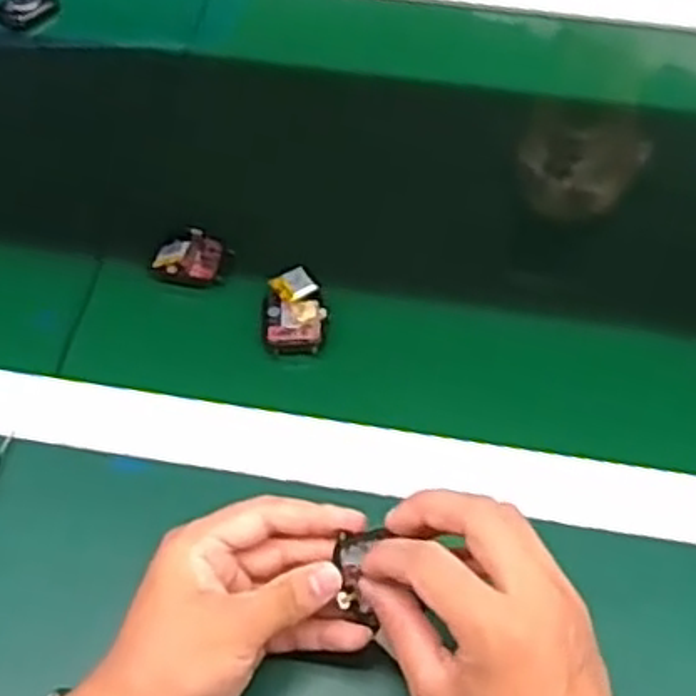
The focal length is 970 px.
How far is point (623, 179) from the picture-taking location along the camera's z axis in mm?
1261

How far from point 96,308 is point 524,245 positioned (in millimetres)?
884

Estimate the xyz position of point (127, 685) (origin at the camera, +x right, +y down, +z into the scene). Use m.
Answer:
(-0.089, 0.138, 0.385)

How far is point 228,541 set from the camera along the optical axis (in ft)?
1.382

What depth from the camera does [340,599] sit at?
0.420 metres

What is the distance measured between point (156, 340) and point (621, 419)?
28.0cm

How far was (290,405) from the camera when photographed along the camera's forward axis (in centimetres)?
58.1

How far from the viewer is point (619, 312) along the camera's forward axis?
1.332 m

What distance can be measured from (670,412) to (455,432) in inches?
4.97

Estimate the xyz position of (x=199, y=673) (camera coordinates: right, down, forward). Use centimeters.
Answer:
(-6.0, 13.3, 38.5)

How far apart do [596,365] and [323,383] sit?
16.3 centimetres

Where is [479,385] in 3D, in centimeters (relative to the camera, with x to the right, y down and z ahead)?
(8.0, 2.4, 58.7)

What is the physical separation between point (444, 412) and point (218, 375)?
0.453 ft

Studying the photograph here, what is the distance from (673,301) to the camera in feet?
4.245

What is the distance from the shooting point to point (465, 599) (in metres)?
0.358

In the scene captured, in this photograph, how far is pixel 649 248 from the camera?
4.222 feet

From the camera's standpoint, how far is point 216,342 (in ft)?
1.904
